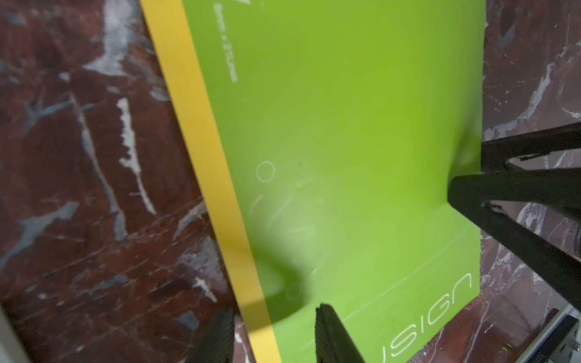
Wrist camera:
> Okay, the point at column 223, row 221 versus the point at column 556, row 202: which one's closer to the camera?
The point at column 223, row 221
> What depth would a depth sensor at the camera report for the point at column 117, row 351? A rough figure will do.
8 centimetres
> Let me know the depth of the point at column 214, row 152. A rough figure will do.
8 centimetres
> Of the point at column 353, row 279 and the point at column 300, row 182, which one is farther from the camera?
The point at column 353, row 279
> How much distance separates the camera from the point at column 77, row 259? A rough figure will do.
7 centimetres
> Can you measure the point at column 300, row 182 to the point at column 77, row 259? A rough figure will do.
7 centimetres
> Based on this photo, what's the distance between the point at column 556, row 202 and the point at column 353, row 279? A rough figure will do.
8 centimetres
